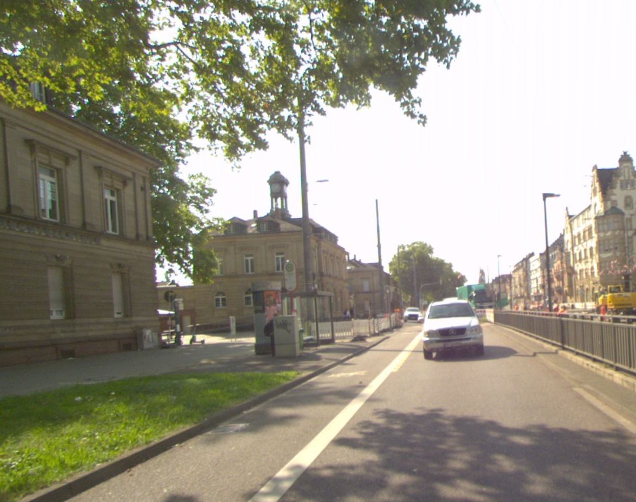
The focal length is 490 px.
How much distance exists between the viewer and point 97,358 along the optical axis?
23.4 meters

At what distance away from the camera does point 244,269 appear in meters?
56.9

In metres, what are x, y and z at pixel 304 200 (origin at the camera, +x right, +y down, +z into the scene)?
(-0.28, -2.52, 27.43)

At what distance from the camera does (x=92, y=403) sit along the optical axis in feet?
34.4

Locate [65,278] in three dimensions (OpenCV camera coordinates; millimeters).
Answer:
(-9433, 1322, 23223)

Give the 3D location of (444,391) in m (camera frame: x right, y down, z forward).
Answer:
(2.42, 2.66, 8.89)

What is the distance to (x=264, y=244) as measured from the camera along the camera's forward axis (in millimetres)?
56542

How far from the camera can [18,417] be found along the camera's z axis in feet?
31.6

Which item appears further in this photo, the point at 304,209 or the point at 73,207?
the point at 304,209

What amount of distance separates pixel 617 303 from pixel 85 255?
109 feet

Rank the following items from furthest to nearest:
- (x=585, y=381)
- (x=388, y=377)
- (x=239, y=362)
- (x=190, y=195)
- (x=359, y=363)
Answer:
(x=190, y=195), (x=239, y=362), (x=359, y=363), (x=388, y=377), (x=585, y=381)

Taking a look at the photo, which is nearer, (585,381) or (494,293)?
(585,381)

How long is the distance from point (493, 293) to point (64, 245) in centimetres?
2635

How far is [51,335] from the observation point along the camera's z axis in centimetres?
2193

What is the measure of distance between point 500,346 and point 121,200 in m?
19.3

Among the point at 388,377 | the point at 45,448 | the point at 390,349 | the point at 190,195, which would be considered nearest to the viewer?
the point at 45,448

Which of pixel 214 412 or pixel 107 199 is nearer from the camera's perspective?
pixel 214 412

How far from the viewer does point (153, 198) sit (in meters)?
29.4

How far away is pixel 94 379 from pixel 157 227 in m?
20.0

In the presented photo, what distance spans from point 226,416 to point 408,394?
323 cm

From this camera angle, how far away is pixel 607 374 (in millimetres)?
7494

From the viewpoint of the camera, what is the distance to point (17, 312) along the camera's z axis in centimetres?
2070

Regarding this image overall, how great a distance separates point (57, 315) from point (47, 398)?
12.6 m
